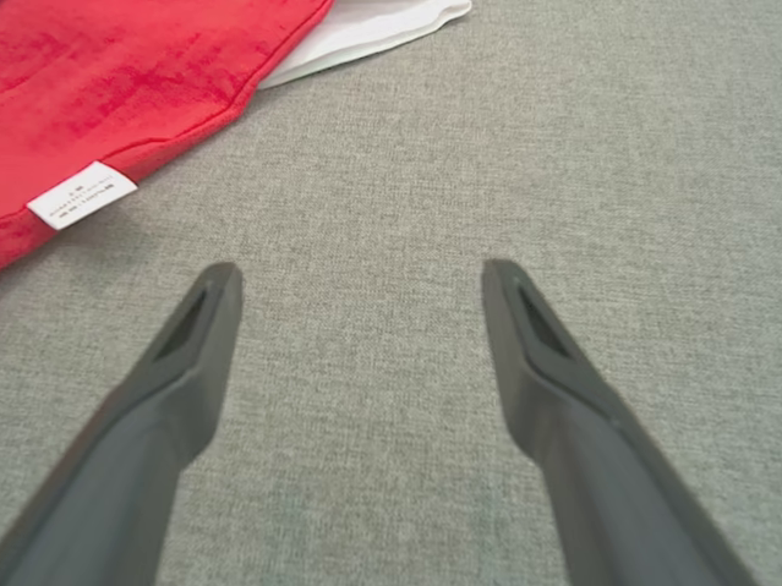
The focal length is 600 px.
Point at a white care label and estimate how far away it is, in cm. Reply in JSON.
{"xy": [97, 185], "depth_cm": 19.1}
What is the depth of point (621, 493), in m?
0.067
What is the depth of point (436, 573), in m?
0.142
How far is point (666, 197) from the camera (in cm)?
20.1
